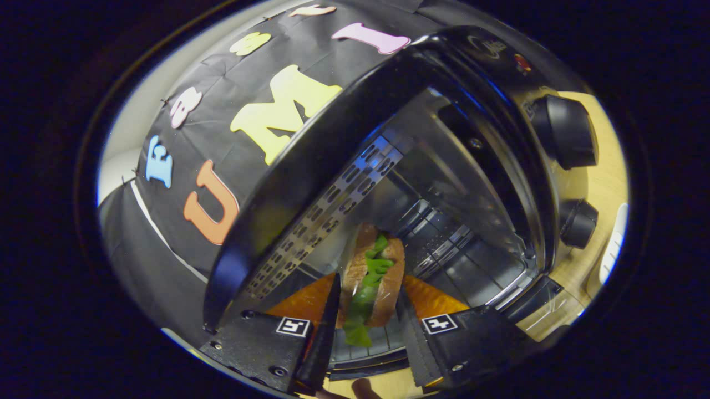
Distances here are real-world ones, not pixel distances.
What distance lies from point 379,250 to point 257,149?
0.566 metres

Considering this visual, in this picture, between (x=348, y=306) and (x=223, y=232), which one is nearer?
(x=348, y=306)

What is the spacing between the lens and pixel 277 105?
1.512 ft

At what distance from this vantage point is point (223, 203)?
530 mm

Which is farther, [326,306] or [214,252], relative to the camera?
[214,252]

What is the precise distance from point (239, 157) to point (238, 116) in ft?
0.592

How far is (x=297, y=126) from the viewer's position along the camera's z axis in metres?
0.482

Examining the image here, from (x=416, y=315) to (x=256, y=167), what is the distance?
0.602m

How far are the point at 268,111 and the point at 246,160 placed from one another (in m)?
0.203

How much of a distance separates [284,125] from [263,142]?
0.091 metres

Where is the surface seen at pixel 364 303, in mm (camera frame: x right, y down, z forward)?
(4, 70, 95)

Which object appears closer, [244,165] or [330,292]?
[330,292]

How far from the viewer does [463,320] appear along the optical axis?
0.050 m

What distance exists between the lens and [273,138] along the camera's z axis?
490 mm

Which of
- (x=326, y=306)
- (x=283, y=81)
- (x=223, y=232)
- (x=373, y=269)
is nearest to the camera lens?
(x=326, y=306)

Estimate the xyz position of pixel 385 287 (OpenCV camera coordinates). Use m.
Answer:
(0.017, 0.059, 0.098)

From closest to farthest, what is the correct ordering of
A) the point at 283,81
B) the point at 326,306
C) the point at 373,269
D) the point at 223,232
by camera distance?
the point at 326,306
the point at 373,269
the point at 283,81
the point at 223,232

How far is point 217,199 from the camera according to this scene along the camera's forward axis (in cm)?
52.5

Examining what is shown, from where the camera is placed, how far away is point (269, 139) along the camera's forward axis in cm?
48.9

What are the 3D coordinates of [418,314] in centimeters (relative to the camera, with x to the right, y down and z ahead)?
(3.0, 6.2, 6.8)

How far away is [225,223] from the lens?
550mm

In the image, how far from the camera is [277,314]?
66mm
